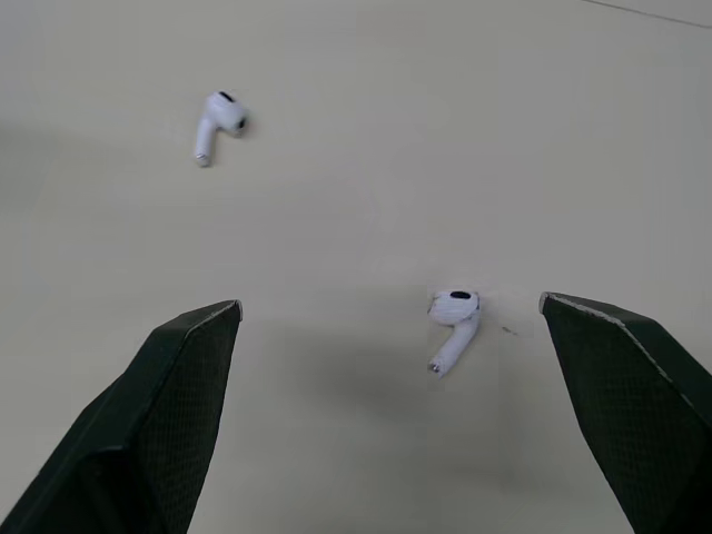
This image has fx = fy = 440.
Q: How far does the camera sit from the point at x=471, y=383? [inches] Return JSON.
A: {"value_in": 5.6}
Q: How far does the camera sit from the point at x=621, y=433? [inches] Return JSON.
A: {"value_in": 2.8}
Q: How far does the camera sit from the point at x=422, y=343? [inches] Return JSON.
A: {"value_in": 5.9}
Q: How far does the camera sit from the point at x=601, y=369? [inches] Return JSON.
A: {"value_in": 3.1}
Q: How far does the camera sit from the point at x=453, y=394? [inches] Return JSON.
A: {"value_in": 5.5}
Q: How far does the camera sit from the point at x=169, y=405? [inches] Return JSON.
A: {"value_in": 2.5}
